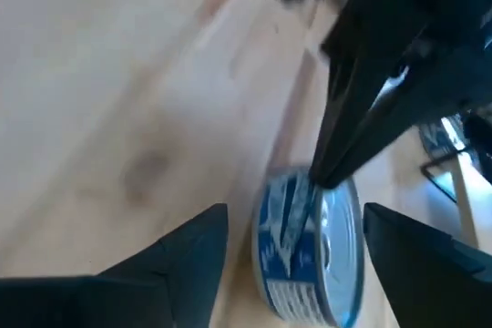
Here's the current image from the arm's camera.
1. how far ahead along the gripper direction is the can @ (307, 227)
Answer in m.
0.010 m.
